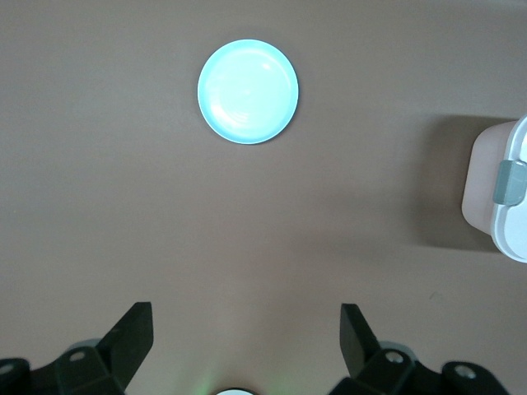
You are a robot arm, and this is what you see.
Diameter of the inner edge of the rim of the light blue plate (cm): 17
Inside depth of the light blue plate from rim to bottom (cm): 1
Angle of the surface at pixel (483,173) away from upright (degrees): 9
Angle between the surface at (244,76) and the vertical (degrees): 89
